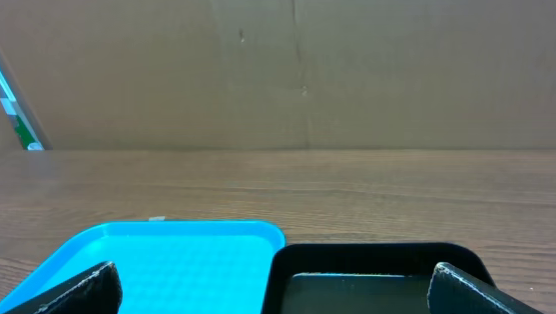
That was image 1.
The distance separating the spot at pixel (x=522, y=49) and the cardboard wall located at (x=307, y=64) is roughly 32.1cm.
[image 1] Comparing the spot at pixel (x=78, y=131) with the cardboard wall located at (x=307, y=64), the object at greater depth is the spot at pixel (x=78, y=131).
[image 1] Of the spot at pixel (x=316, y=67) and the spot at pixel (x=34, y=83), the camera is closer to the spot at pixel (x=316, y=67).
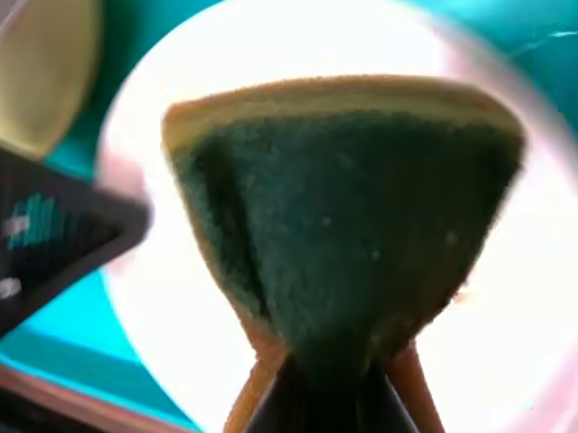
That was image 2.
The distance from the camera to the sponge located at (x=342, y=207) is 7.9cm.
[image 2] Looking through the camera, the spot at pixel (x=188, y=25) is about 17.1cm away.
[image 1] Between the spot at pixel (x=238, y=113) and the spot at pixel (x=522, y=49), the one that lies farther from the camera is the spot at pixel (x=238, y=113).
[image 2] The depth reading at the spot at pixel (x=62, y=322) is 27.4cm.
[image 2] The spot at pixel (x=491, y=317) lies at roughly 17.1cm from the camera.
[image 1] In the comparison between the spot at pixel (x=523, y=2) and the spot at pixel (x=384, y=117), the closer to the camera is the spot at pixel (x=523, y=2).
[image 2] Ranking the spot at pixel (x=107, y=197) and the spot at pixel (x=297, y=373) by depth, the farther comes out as the spot at pixel (x=107, y=197).
